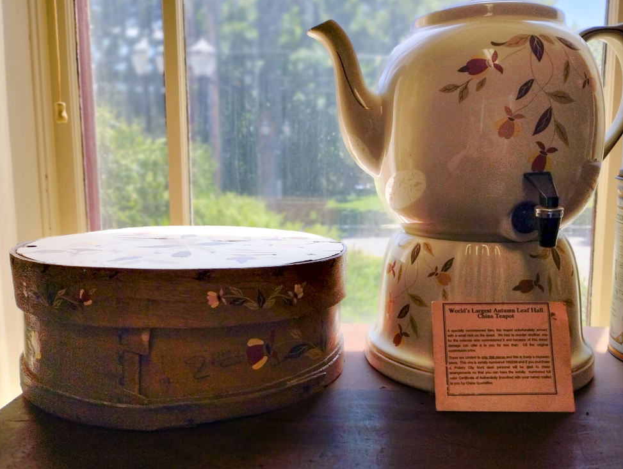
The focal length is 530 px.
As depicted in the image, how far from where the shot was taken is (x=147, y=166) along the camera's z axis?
3.37 ft

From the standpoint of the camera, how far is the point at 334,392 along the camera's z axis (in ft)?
1.99

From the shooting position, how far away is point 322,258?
0.57m

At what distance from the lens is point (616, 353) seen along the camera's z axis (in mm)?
710

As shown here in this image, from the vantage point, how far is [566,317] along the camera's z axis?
1.88ft

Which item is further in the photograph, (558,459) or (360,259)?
(360,259)

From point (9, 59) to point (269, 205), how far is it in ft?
1.64

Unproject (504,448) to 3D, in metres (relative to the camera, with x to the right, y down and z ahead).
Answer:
(0.18, 0.20, 0.49)

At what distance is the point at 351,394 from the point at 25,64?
788 mm

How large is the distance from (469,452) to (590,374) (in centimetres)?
24

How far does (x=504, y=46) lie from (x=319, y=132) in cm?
50

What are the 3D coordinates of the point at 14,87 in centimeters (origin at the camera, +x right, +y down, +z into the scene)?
(-50, -25, 89)

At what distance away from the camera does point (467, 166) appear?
53cm

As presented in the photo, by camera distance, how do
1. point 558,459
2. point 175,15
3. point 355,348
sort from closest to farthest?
1. point 558,459
2. point 355,348
3. point 175,15

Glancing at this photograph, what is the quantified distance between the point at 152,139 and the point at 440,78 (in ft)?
2.13

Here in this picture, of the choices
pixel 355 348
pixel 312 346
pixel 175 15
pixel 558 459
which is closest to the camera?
pixel 558 459

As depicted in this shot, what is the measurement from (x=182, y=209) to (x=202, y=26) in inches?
13.3

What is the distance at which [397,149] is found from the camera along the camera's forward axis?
0.57 meters

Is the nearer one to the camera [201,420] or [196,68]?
[201,420]

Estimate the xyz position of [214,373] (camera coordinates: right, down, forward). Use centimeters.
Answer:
(-10, 14, 52)

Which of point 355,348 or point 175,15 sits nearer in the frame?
point 355,348

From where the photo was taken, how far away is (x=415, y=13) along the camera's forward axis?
37.2 inches

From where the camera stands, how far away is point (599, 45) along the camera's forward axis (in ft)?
3.06
